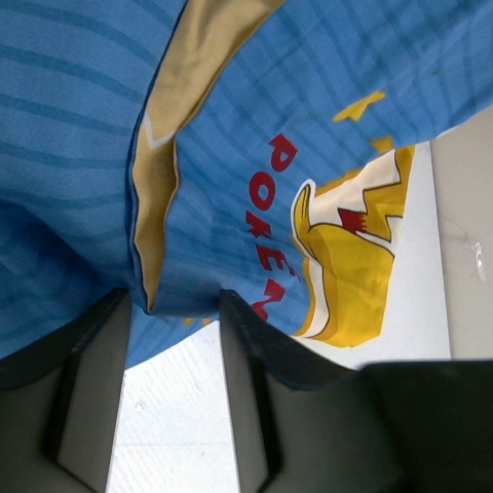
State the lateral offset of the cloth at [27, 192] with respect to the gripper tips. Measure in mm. 38 mm to the left
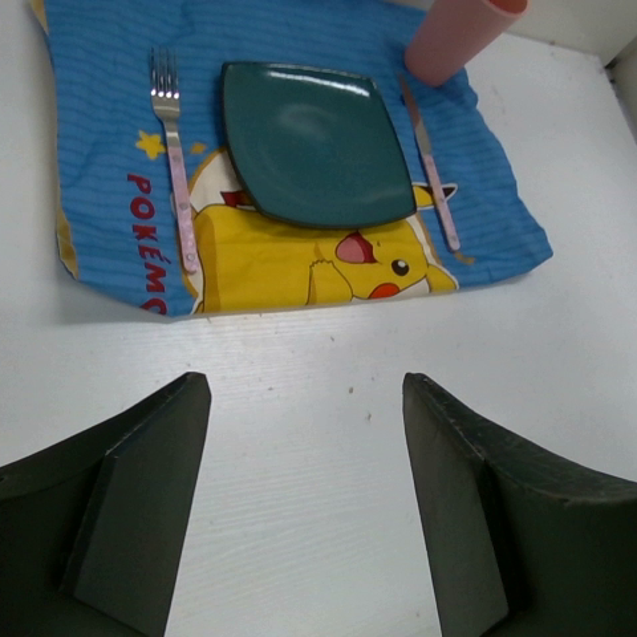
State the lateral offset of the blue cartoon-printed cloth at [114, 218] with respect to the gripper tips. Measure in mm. 151 mm to the left
